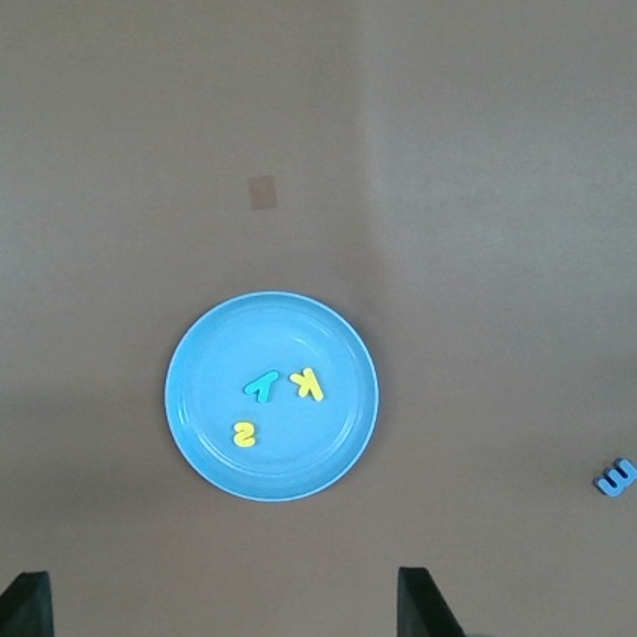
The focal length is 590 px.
Question: Are my fingertips within 30 cm of the blue plate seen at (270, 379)? Answer yes or no.
Answer: No.

